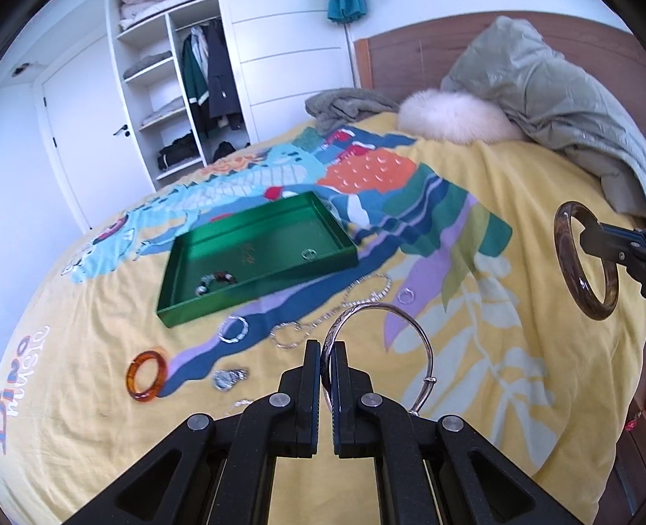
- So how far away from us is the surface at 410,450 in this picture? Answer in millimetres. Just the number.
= 50
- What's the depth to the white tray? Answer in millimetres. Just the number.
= not visible
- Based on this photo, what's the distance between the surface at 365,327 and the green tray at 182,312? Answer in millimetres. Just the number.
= 246
